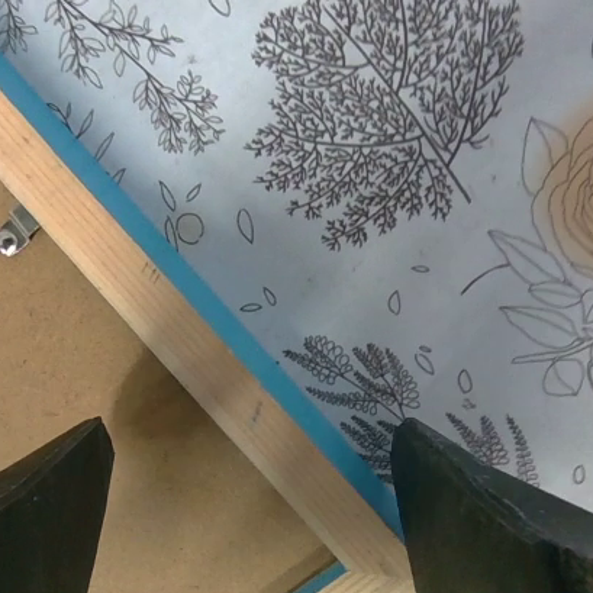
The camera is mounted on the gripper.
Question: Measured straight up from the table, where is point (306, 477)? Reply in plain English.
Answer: It's 1.8 cm up.

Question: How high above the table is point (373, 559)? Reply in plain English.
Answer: Its height is 1.5 cm.

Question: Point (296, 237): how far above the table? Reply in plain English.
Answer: It's 0.0 cm up.

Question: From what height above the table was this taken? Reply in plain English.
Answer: It's 15.1 cm up.

